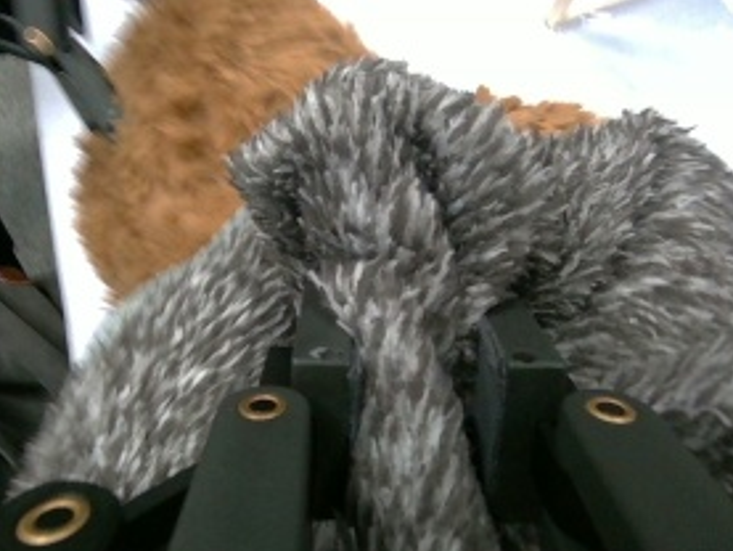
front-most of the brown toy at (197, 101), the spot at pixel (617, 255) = the spot at pixel (617, 255)
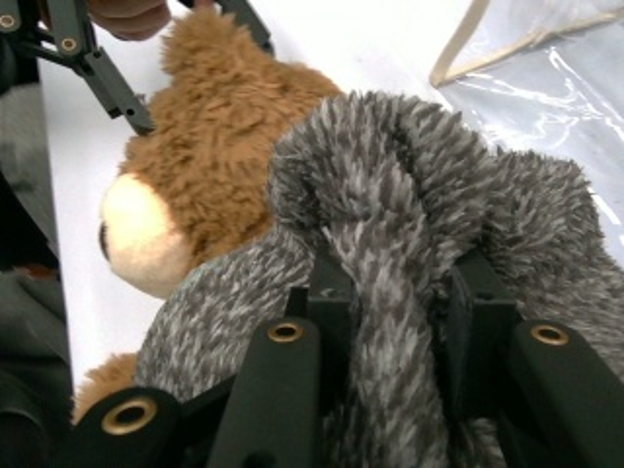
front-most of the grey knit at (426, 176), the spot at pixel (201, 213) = the grey knit at (426, 176)
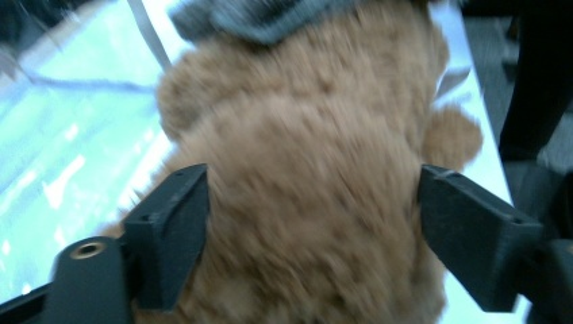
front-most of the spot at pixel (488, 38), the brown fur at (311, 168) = the brown fur at (311, 168)
